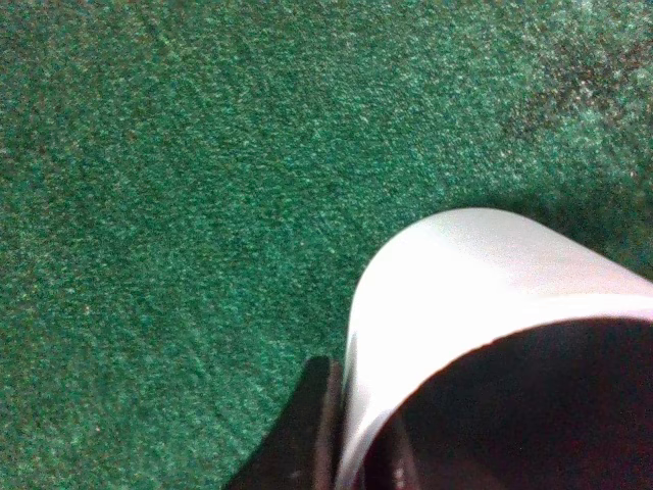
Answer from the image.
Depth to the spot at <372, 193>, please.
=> 190 mm.
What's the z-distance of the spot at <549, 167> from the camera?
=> 183 mm.
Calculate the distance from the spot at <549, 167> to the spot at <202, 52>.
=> 110 mm.
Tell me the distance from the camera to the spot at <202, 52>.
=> 191 mm.
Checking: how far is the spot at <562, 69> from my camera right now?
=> 180 mm.
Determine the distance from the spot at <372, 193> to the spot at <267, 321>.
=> 53 mm.
